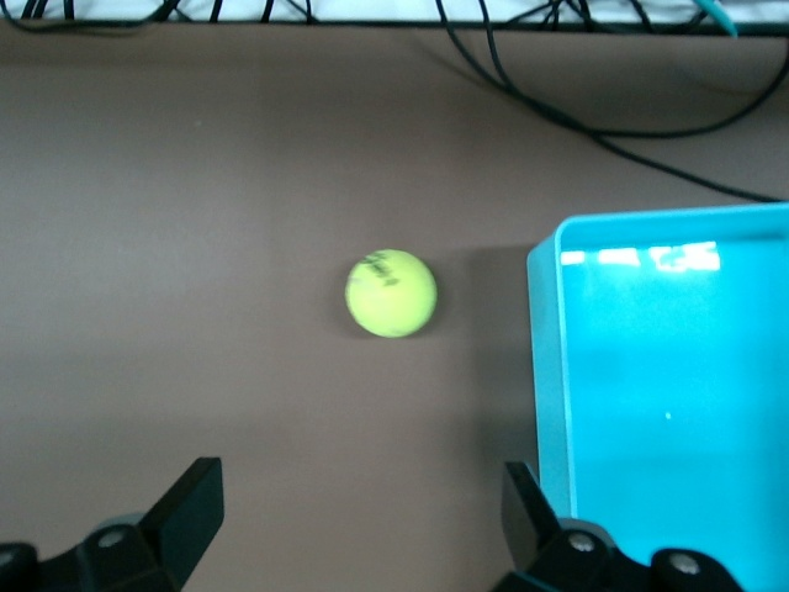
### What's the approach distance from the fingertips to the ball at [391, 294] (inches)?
I'd say 7.3 inches.

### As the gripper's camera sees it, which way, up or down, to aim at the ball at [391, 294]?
The gripper should go up.

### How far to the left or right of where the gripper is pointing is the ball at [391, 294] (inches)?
Maybe 0.3 inches right.

